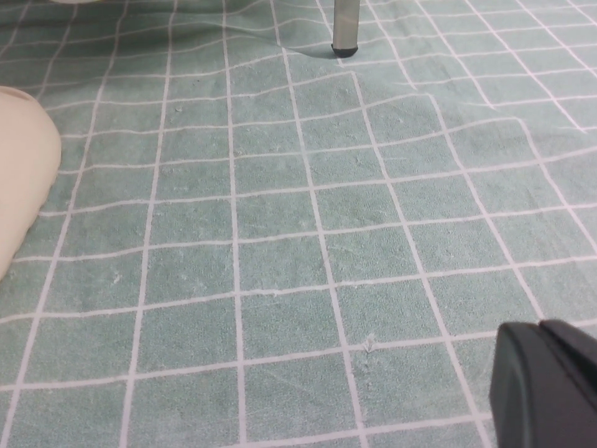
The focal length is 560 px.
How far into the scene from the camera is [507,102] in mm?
409

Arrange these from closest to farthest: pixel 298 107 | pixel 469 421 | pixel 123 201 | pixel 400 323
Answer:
pixel 469 421
pixel 400 323
pixel 123 201
pixel 298 107

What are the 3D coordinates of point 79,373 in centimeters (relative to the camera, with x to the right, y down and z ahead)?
(-9.7, 6.7, 25.1)

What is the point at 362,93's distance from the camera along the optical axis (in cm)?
40.8

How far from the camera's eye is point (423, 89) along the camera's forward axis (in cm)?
42.8

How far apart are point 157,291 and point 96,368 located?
49 mm

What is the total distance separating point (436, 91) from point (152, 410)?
1.011 ft

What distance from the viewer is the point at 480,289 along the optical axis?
0.281 meters

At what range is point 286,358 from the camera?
25.4 cm

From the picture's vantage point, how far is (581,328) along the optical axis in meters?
0.262

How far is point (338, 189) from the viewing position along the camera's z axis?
0.342 meters

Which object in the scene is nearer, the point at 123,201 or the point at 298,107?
the point at 123,201

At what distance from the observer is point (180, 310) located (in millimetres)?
276

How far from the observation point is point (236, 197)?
1.114 feet

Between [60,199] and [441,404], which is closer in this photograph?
[441,404]

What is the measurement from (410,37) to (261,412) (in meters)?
0.369

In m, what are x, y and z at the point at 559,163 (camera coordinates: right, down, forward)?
(0.160, -0.037, 0.348)

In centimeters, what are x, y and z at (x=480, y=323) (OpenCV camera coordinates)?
(8.6, 4.7, 26.6)

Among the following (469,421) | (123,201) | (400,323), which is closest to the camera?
(469,421)

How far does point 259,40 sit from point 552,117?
9.67 inches

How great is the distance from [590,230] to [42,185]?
31.1cm

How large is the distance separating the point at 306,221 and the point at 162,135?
0.136 m

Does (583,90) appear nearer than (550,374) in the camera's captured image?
No
